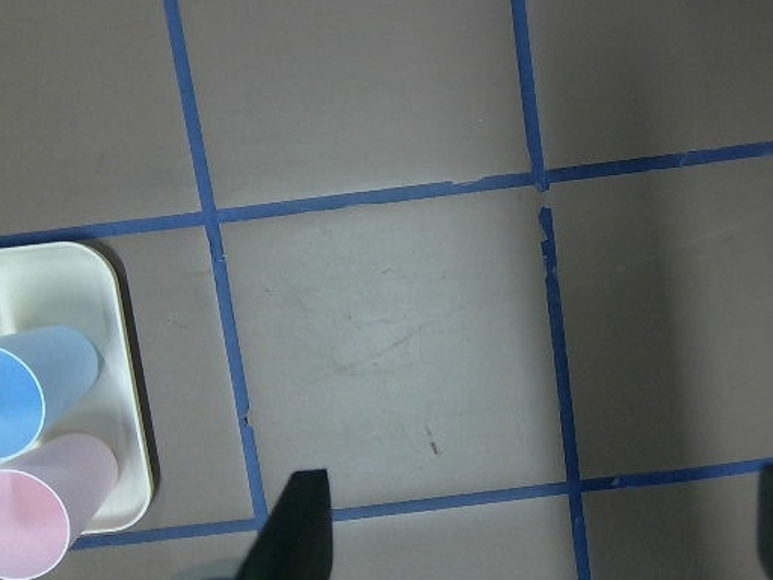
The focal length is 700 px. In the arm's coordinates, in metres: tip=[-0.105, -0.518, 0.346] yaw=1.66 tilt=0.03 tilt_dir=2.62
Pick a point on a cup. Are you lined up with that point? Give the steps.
Cup: pixel (56, 484)
Where the gripper would land: (499, 263)
Offset right in the picture ≈ -0.297 m
Offset up in the picture ≈ -0.132 m
Picture right, in the arm's axes = (cos(yaw), sin(yaw)) = (cos(1.66), sin(1.66)) = (-0.089, 0.996)
Picture up, in the arm's axes = (-sin(yaw), cos(yaw)) = (-0.996, -0.089)
Move = offset right × picture right + offset up × picture up = -0.297 × (-0.089, 0.996) + (-0.132) × (-0.996, -0.089) = (0.158, -0.284) m
Target = tip + move = (-0.105, -0.518) + (0.158, -0.284) = (0.053, -0.802) m
Distance to move = √(0.158² + (-0.284)²) = 0.325 m
Lined up (within 0.02 m)? 0.325 ≥ 0.02, so no
